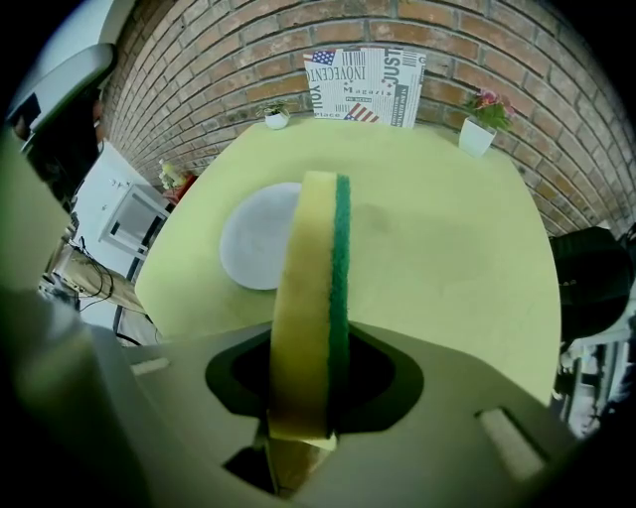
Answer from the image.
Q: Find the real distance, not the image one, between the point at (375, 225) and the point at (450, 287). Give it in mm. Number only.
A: 109
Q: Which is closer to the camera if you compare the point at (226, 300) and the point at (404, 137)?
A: point at (226, 300)
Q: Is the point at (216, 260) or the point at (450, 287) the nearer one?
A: point at (450, 287)
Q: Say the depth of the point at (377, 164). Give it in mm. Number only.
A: 219
